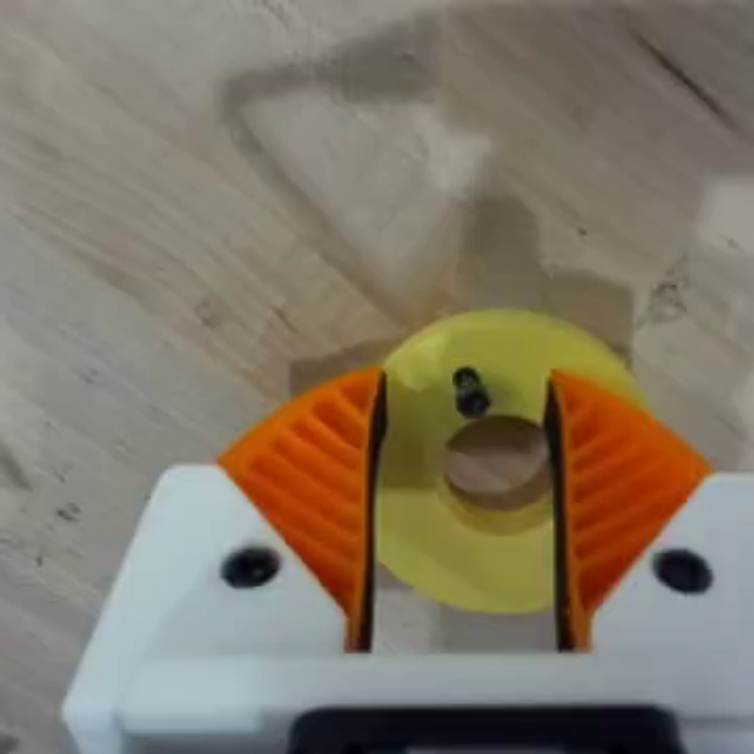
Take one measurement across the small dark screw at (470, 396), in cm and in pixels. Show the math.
Real size ≈ 1.4 cm
Endpoints: (457, 369), (480, 416)
Apparent size = √((480 - 457)² + (416 - 369)²) = 52 px
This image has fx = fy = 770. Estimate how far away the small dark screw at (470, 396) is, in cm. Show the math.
Distance = focal length · real size / apparent size = 770 · 1.4 / 52 = 20.7 cm
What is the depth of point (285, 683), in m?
0.113
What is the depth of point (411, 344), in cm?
20.9
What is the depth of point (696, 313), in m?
0.218
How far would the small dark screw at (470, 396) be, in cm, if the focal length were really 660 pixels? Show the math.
Distance = focal length · real size / apparent size = 660 · 1.4 / 52 = 17.8 cm
